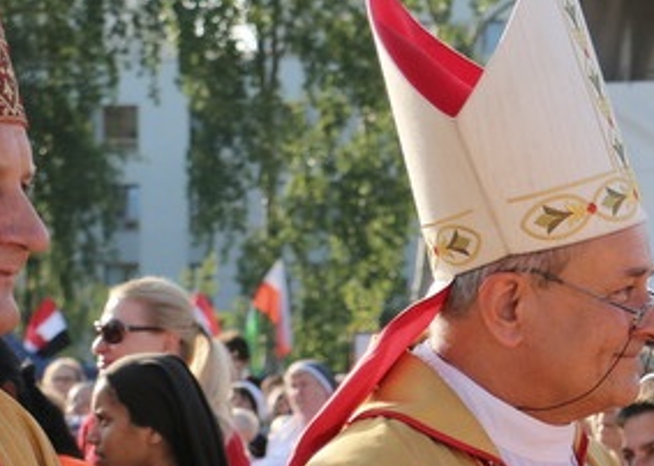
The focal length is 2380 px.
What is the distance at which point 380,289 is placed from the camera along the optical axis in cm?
3451

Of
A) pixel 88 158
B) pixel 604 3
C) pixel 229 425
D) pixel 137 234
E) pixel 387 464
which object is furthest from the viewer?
pixel 137 234

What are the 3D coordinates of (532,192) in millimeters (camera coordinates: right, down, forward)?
(397, -78, 4616)

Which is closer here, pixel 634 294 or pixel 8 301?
pixel 8 301

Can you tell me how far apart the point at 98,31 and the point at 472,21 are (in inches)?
334

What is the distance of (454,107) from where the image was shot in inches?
185

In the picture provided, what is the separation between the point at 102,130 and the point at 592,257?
169ft

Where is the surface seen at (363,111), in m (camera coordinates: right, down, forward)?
(0.54, -1.77, 34.85)

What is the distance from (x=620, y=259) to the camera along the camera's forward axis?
456cm

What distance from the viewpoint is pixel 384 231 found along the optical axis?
34.6 meters

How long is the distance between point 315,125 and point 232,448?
93.1ft

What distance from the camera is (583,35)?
4898 mm

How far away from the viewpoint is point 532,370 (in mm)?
4482

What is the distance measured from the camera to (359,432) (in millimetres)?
4400

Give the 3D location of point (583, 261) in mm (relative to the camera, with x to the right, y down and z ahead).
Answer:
(489, 55, 4549)

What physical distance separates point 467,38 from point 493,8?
13.8 feet

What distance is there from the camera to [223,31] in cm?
3373

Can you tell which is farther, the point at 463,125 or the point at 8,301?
the point at 463,125

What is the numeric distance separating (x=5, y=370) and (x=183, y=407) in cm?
93

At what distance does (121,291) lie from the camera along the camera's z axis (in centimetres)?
795

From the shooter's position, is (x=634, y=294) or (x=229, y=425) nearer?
(x=634, y=294)

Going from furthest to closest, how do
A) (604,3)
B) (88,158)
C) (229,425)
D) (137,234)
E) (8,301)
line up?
(137,234), (88,158), (604,3), (229,425), (8,301)

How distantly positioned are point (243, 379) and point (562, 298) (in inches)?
485
